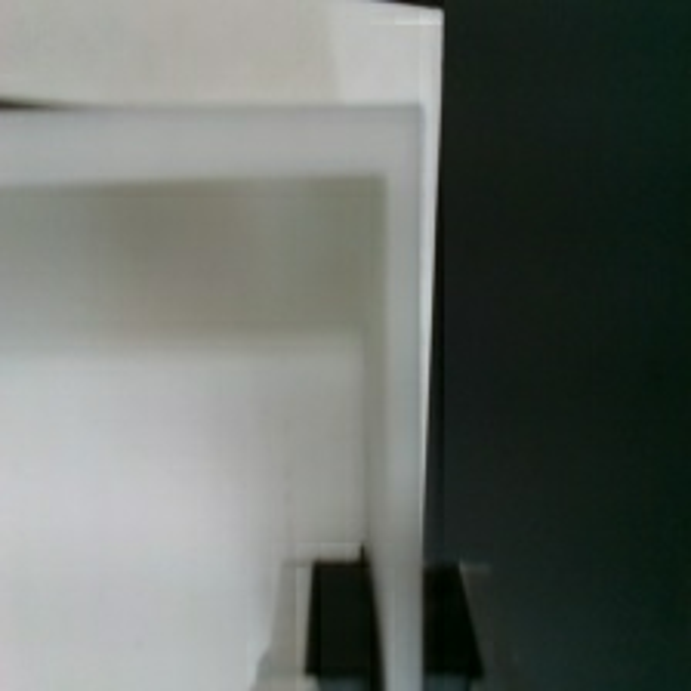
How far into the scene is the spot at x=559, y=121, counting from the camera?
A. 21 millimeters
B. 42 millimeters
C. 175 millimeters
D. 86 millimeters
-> C.
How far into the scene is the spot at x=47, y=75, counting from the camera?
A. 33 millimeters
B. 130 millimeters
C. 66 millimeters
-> B.
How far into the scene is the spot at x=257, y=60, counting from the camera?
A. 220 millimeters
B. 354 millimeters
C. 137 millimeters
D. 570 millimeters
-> C.
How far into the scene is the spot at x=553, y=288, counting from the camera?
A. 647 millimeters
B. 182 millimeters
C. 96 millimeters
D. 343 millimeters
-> B.
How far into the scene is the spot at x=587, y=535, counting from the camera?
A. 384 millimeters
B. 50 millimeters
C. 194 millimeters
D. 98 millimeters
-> C.
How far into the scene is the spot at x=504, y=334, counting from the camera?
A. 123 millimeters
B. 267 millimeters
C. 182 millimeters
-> C.
